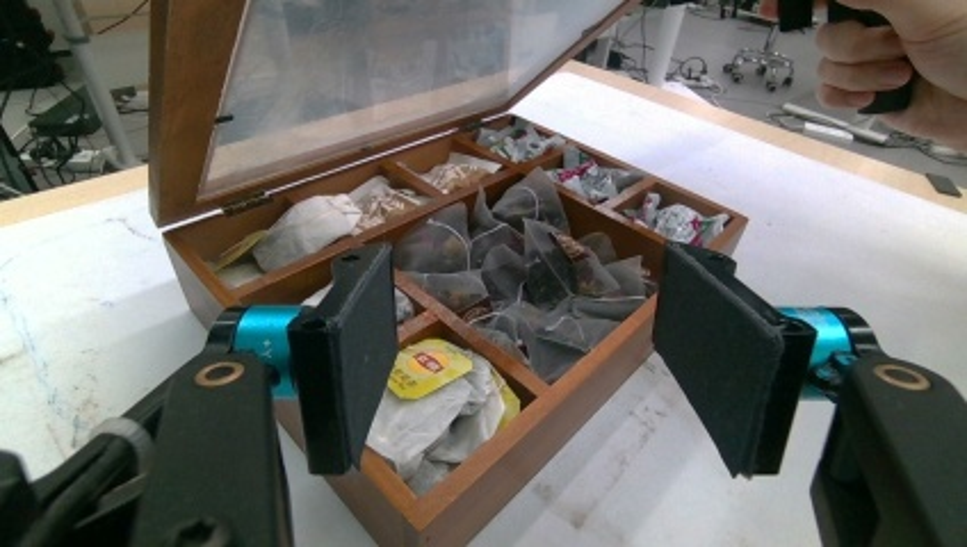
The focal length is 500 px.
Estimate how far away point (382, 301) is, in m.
0.10
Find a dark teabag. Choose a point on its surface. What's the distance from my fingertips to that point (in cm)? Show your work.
Where the fingertips would meet: at (526, 305), depth ≈ 11.4 cm
Dark teabag: at (432, 251), depth ≈ 24.7 cm
Ahead = object depth - fingertip depth = 24.7 - 11.4 = 13.3 cm
Right of the fingertips ≈ -3.5 cm
Down from the fingertips ≈ -1.8 cm
Distance = sqrt(ahead^2 + right^2 + down^2) = sqrt(13.3^2 + (-3.5)^2 + (-1.8)^2) = 13.9 cm
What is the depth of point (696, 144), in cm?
50.3
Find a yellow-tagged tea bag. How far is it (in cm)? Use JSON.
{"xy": [432, 363], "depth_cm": 19.0}
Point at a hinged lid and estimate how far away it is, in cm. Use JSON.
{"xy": [304, 85], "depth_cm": 21.5}
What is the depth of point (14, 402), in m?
0.22
